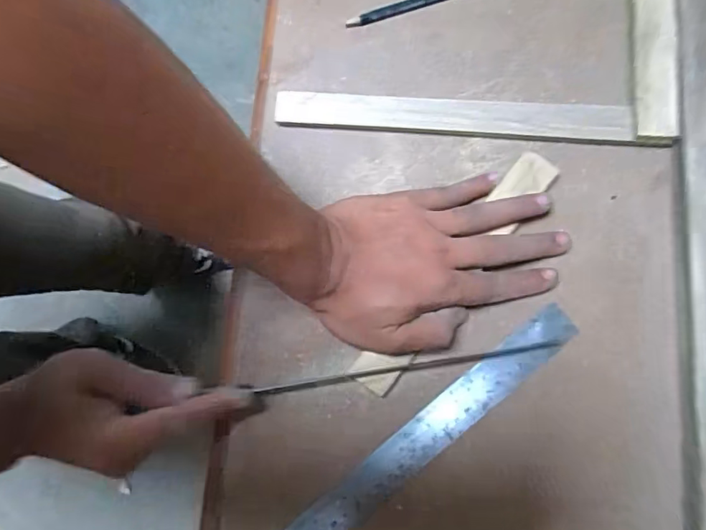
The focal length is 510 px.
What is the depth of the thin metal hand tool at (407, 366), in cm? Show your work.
Edges: (253, 394), (563, 343)
Actual span across the view ≈ 22.2 cm
Span in pixels = √((563 − 253)² + (394 − 343)²) = 314 px
Distance from the camera = focal length × actual span / span in pixels = 510 × 22.2 / 314 = 36.1 cm
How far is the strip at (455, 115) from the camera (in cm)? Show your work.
Edges: (275, 108), (633, 124)
Actual span across the view ≈ 27.0 cm
Span in pixels = √((633 − 275)² + (124 − 108)²) = 358 px
Distance from the camera = focal length × actual span / span in pixels = 510 × 27.0 / 358 = 38.5 cm
